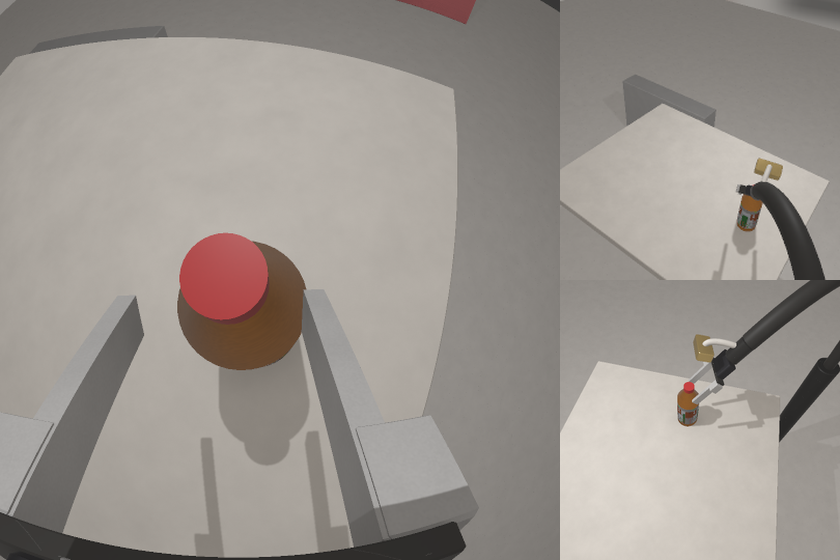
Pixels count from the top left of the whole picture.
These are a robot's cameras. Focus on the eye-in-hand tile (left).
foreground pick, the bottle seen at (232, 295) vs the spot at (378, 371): the bottle seen at (232, 295)
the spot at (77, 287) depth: 28.0 centimetres
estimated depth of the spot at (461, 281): 109.9 centimetres
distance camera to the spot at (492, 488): 89.4 centimetres
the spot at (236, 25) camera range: 149.2 centimetres
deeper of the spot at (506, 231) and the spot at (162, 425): the spot at (506, 231)
